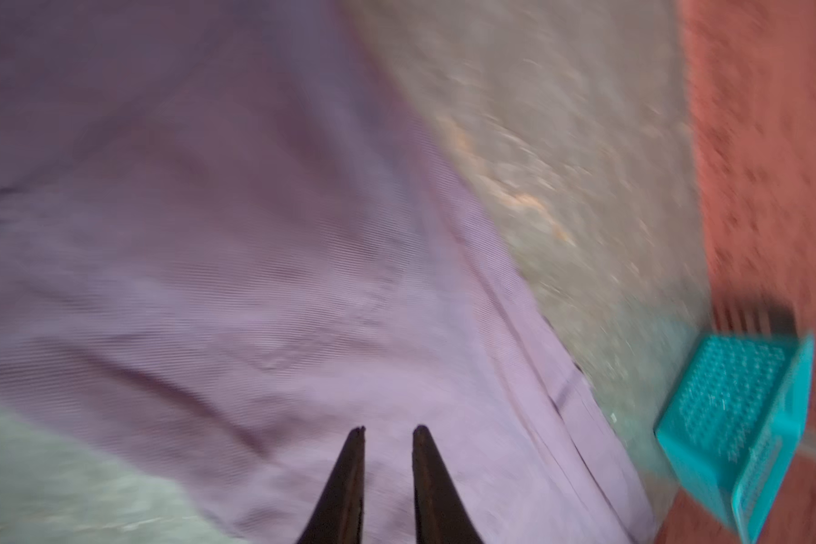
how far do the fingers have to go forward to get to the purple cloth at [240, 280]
2.8 inches.

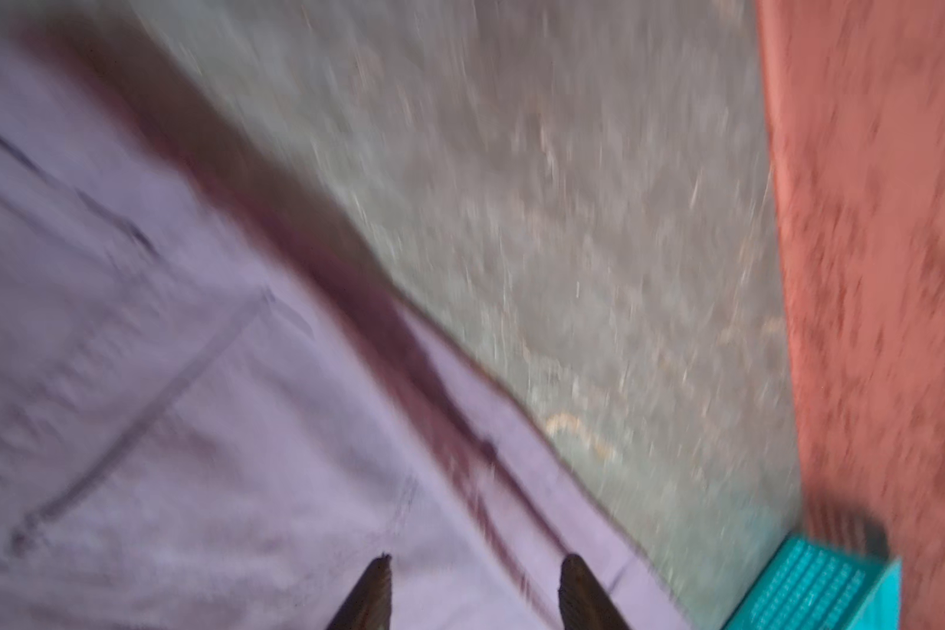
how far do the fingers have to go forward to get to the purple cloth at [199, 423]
3.4 inches.

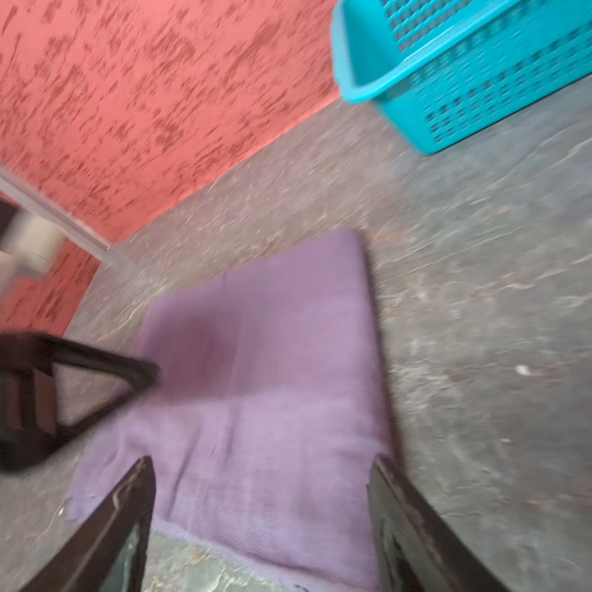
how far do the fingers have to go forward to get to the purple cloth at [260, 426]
5.6 inches.

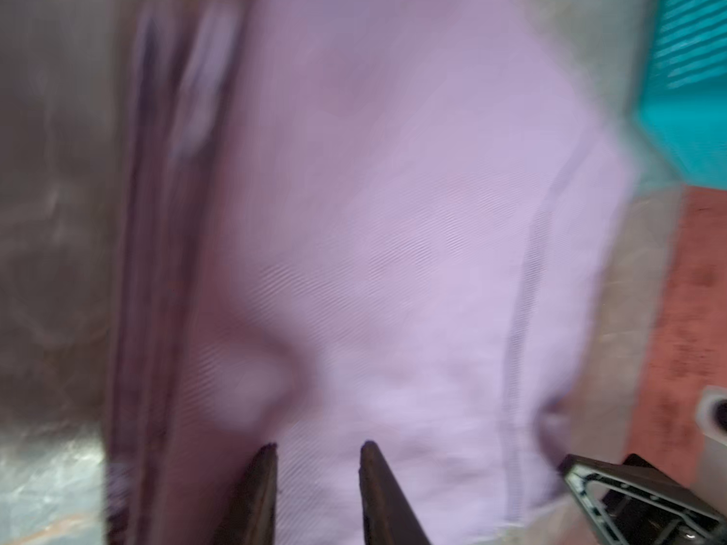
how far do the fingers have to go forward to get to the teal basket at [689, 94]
10.0 inches.

